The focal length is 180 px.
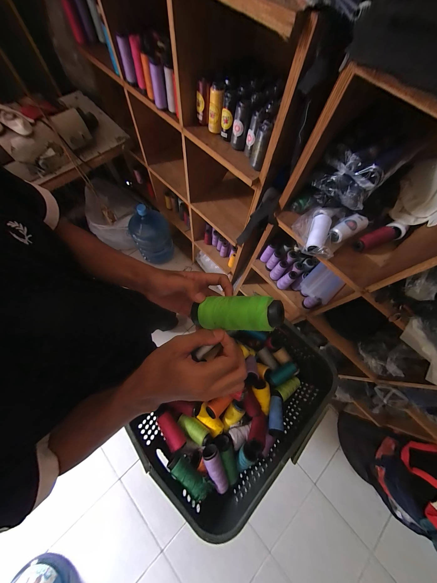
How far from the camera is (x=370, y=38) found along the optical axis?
0.250 meters

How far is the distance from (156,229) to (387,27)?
1257 mm

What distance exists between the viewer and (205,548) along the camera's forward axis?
1.002 m

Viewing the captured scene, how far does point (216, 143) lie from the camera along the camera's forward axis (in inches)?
23.80

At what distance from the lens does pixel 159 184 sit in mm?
1081

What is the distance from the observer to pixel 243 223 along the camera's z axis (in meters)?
0.931

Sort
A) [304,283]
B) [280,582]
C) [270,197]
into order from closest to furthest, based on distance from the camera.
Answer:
[270,197], [304,283], [280,582]

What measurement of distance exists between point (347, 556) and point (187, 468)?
117.9 centimetres

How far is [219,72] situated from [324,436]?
5.719ft

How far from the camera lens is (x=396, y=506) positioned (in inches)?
31.15

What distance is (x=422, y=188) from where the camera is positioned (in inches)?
19.27

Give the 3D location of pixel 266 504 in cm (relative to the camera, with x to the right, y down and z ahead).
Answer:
(27.3, 121.6, 105.7)

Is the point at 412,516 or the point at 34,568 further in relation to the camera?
the point at 34,568

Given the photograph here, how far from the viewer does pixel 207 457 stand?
0.498 meters

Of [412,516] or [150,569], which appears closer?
[412,516]

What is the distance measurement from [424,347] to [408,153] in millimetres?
448

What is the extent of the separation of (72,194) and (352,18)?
1437 mm

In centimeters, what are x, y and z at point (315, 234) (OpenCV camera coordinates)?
(26.4, -15.6, 50.7)

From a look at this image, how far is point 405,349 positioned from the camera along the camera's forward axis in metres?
0.559

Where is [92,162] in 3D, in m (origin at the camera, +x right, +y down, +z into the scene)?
(-0.618, -0.628, 0.904)

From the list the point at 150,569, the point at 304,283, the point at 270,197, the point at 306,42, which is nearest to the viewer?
the point at 306,42

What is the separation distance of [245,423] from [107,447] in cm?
107.4

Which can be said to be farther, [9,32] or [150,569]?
[150,569]
